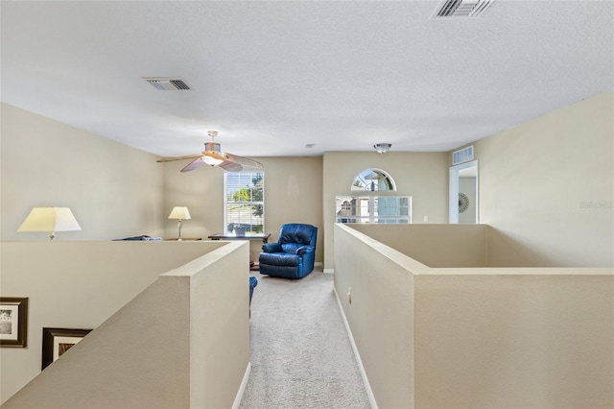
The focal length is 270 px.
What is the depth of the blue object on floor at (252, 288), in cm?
331.1
